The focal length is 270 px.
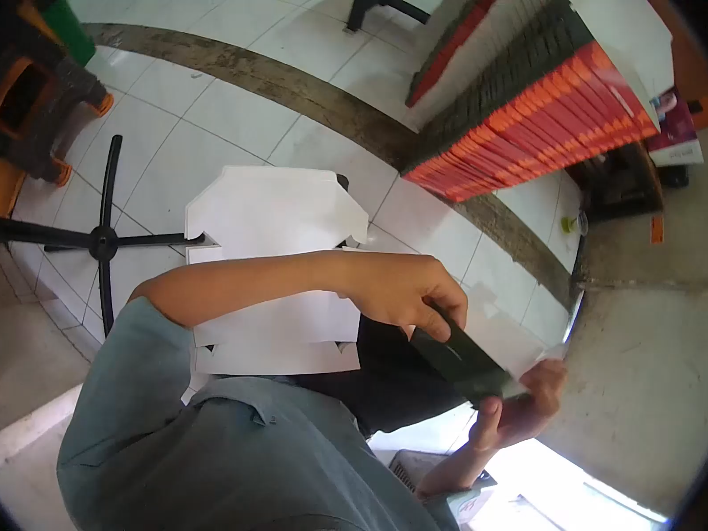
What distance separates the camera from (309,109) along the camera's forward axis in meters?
0.610

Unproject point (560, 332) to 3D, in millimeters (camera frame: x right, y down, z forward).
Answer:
(804, 261, 803)

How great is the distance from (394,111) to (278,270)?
628mm

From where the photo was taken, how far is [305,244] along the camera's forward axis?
41.0 centimetres

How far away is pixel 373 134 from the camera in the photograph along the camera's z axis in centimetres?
64.1

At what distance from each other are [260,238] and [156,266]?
0.328 m

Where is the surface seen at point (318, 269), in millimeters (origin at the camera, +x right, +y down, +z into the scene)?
(-28, 3, 215)

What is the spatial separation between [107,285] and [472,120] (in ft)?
2.800

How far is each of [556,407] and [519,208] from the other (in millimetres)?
881

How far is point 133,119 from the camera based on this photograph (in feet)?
1.600

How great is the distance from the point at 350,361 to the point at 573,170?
41.67 inches

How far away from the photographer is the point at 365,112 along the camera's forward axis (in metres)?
0.634

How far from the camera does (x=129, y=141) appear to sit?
48.8cm

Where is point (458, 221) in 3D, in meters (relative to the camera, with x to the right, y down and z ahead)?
(0.285, -0.119, 0.698)

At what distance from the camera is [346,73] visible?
629mm

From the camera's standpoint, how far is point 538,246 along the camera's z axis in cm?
75.9

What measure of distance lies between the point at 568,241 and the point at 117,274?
145.2 centimetres

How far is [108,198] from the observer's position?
466 mm
